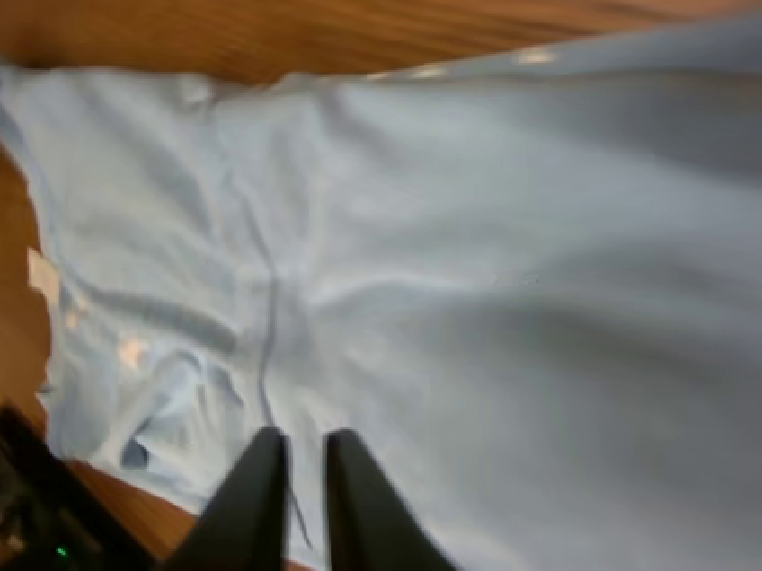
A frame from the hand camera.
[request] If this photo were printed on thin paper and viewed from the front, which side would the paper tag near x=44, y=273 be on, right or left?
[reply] Left.
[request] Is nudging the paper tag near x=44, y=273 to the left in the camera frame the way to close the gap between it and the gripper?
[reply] No.
